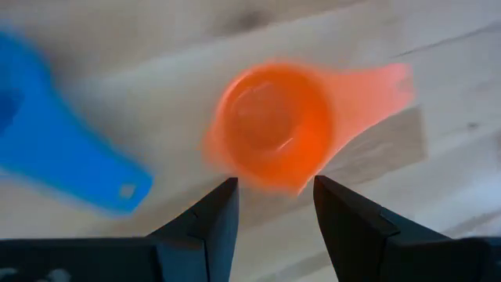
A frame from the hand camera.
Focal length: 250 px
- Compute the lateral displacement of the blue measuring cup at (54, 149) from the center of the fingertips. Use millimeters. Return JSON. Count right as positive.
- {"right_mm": -132}
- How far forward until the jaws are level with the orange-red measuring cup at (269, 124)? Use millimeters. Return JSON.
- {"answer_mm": 105}
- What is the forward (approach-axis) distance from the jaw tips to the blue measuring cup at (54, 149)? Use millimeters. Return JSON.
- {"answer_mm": 46}
